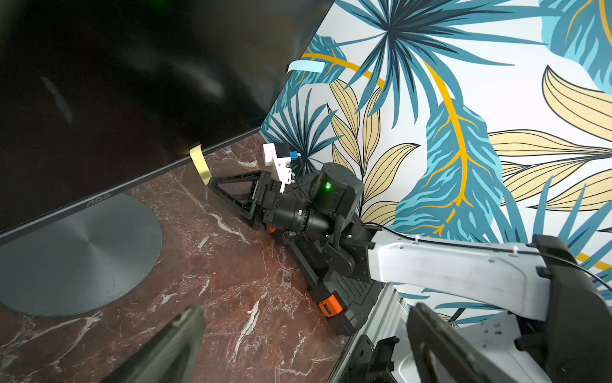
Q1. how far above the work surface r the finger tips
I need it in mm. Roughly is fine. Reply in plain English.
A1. I'd estimate 368 millimetres.

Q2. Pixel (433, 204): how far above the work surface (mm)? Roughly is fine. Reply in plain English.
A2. Its height is 264 millimetres.

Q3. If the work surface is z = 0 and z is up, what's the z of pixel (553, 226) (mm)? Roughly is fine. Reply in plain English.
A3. It's 412 millimetres up.

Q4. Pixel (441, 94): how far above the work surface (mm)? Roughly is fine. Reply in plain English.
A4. It's 435 millimetres up.

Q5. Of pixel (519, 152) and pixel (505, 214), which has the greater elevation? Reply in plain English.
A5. It's pixel (519, 152).

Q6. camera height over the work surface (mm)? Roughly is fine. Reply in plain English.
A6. It's 456 millimetres up.

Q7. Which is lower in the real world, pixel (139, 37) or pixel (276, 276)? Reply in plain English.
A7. It's pixel (276, 276).

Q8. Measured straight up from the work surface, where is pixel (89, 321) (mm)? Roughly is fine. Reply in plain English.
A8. Its height is 0 millimetres.

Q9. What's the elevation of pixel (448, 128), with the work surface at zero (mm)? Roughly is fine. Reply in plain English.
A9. It's 401 millimetres up.

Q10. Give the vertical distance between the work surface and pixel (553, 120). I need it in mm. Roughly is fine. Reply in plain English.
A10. It's 524 millimetres up.

